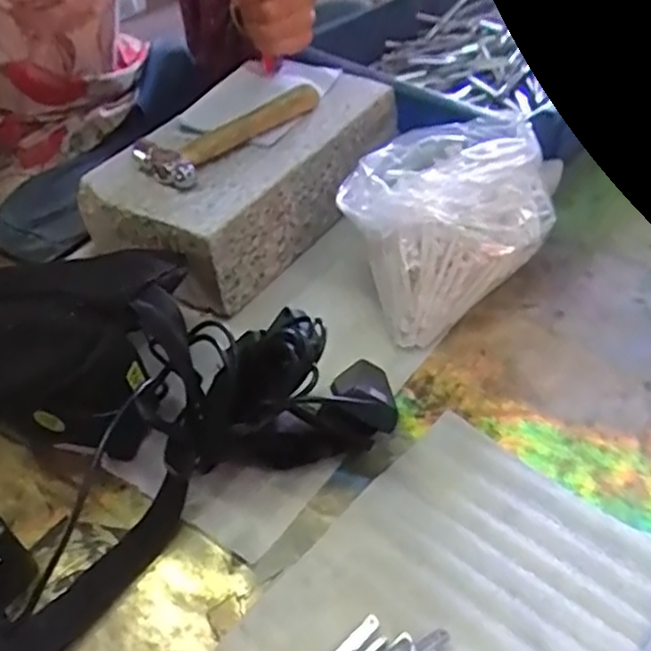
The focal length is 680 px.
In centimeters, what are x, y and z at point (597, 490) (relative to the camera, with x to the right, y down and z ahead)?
(15.2, 9.2, 37.9)

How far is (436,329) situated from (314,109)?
21.9cm

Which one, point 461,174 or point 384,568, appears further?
point 461,174

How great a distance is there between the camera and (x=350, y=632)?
12.97 inches

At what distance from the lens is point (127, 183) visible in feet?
1.611

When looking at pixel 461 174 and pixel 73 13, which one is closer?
pixel 461 174

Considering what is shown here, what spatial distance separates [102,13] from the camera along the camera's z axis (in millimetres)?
722

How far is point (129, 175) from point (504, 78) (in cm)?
41.1

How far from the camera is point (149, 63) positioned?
84.3cm

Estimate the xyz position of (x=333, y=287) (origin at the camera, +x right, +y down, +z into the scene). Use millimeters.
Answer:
(6, -29, 523)

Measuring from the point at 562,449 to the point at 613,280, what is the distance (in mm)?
169

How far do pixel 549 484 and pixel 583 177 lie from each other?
0.329 m

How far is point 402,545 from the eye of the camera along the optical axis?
361 millimetres

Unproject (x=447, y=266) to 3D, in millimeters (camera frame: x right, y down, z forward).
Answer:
(81, -39, 449)

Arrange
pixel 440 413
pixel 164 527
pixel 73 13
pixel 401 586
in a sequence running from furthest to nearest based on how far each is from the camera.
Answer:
pixel 73 13 > pixel 440 413 > pixel 164 527 > pixel 401 586

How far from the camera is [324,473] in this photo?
398 millimetres

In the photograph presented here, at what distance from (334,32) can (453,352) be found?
0.424 m

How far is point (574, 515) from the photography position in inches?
14.47

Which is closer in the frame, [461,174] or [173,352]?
[173,352]

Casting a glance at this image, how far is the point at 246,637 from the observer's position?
13.17 inches

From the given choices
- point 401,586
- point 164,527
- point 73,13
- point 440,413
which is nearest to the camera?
point 401,586

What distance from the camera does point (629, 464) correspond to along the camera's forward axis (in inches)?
15.29

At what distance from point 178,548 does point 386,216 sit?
242mm
